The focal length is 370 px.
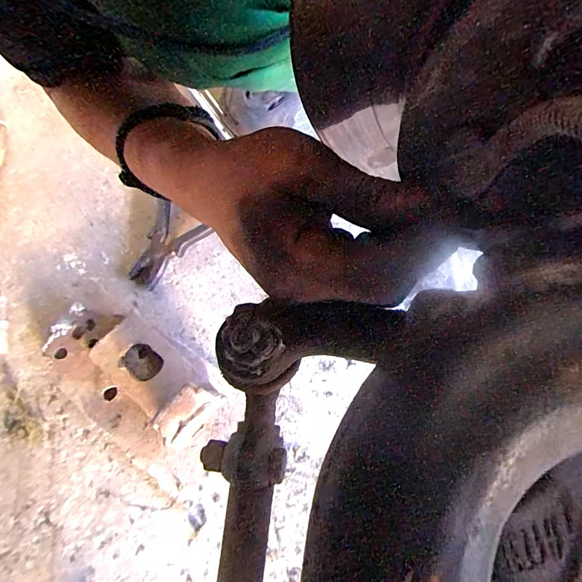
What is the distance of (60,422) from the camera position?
437mm

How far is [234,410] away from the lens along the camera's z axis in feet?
1.431

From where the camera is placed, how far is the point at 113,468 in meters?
0.430

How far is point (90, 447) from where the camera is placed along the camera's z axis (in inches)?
17.31

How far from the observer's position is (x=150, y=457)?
42.3 centimetres

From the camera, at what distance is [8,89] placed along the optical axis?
0.583 meters

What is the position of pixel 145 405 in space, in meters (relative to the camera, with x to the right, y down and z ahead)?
(-0.167, 0.131, 0.427)

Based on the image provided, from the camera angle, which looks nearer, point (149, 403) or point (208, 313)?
point (149, 403)

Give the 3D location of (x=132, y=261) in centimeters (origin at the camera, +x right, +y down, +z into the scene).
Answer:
(-21.1, -3.9, 49.8)

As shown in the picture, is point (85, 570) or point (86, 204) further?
point (86, 204)

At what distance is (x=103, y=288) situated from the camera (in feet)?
1.607

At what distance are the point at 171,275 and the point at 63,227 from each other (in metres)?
0.170

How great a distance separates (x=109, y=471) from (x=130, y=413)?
68 millimetres

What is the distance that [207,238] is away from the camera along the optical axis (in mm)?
500

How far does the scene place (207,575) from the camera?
401 mm

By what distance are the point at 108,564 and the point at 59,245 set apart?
1.280 feet

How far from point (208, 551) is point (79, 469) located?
174 millimetres

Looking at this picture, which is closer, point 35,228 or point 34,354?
point 34,354

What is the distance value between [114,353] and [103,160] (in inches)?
11.18

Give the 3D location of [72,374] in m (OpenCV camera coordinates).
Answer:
(-0.259, 0.099, 0.444)

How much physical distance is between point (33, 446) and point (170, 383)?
0.573 feet
